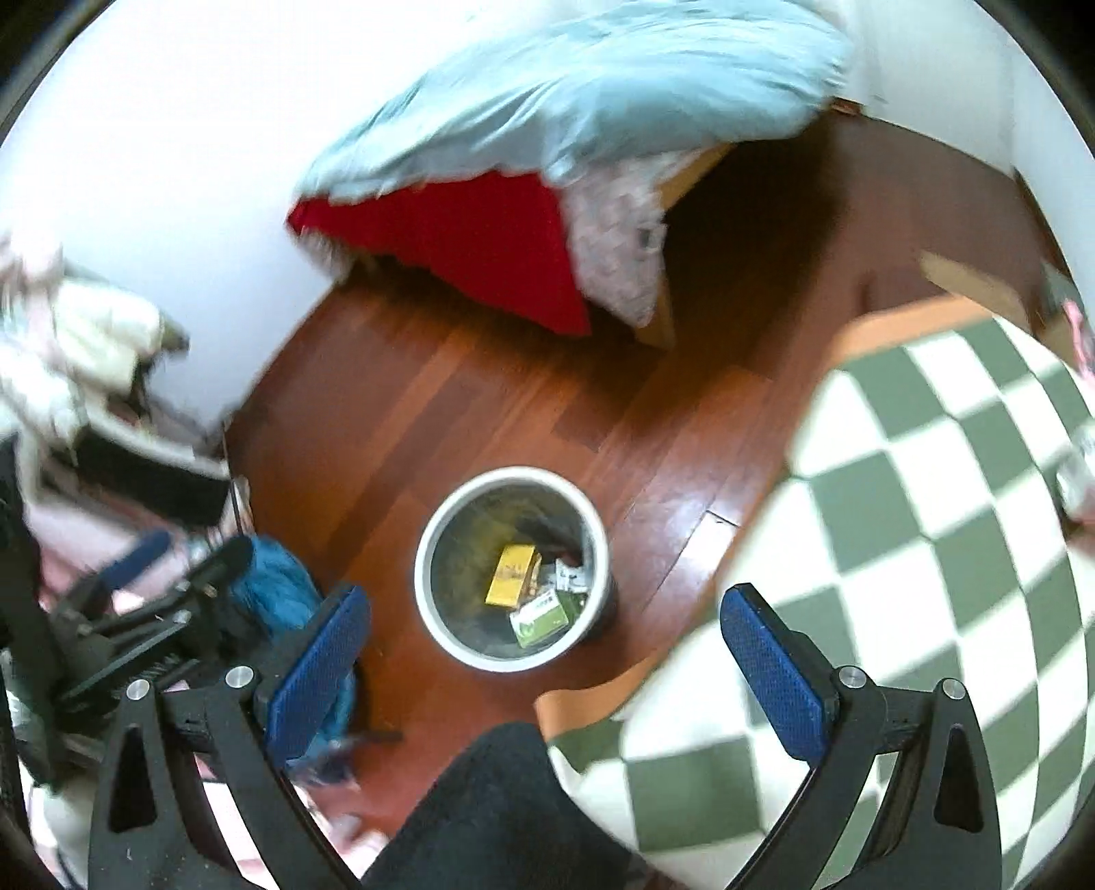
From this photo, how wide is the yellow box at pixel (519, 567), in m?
0.064 meters
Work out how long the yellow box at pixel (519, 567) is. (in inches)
3.9 inches
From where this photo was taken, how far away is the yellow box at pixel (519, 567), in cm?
62.8 centimeters
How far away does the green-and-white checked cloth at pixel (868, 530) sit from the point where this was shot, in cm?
22.1 centimeters
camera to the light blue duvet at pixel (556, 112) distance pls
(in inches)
15.3 inches
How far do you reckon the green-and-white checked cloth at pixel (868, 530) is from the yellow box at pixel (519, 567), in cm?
49.4 centimeters
